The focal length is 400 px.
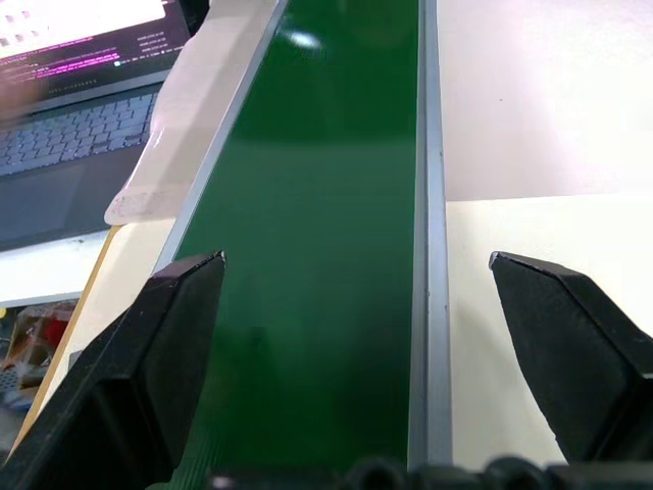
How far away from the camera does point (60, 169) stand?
39.1cm

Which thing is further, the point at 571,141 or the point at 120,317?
the point at 571,141

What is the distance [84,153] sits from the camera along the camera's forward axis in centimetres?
40.0

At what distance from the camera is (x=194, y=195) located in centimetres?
15.8

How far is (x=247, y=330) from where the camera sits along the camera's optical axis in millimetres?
112

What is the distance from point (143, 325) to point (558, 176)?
0.210 meters

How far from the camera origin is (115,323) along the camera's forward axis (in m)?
0.067

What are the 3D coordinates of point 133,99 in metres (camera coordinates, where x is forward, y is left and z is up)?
(0.443, 0.215, 0.164)

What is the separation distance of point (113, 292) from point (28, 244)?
208 mm

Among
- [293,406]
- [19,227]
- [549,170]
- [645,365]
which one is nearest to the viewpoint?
[645,365]

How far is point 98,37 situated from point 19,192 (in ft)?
0.607

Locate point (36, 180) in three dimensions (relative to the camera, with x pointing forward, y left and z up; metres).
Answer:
(0.389, 0.285, 0.065)

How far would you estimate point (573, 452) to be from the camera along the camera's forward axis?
0.072m

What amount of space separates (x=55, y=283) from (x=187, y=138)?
16.9 centimetres

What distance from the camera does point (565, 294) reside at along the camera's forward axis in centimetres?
7.5

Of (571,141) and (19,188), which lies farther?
(19,188)

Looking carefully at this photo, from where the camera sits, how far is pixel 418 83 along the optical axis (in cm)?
17.3

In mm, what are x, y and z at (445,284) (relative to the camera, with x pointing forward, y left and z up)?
(117, -35, -11)

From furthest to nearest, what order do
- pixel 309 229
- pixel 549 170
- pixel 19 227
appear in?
pixel 19 227
pixel 549 170
pixel 309 229

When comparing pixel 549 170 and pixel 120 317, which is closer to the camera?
pixel 120 317

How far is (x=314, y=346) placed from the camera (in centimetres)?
10.7

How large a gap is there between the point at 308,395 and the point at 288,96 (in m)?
0.131

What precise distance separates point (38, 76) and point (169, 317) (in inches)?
20.65
